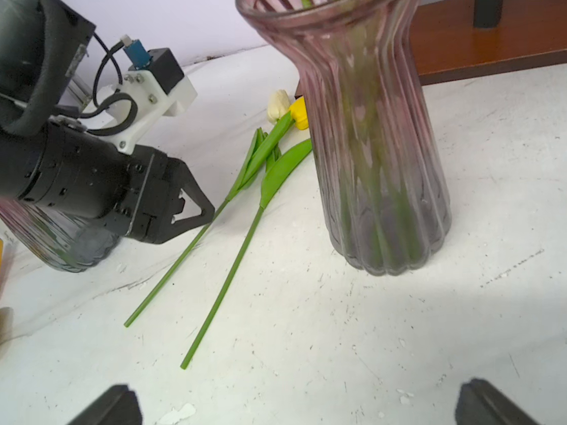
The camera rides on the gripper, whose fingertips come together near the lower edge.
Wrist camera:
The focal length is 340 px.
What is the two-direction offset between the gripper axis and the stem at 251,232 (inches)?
The gripper should go 1.9 in to the left and 3.9 in down.
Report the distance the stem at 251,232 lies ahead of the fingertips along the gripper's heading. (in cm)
Around 25.1 cm to go.
